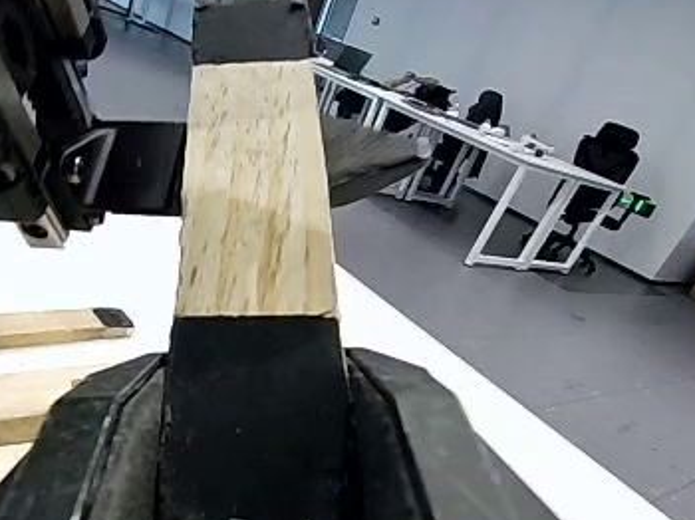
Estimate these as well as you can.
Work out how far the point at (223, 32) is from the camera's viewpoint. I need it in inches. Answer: ~5.9 in
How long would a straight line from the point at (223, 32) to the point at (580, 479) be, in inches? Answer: ~17.2 in
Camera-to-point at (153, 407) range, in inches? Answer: ~3.2 in
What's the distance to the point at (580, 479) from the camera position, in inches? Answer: ~18.4 in
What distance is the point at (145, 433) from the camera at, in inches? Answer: ~3.0 in
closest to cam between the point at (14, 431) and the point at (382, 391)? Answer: the point at (382, 391)
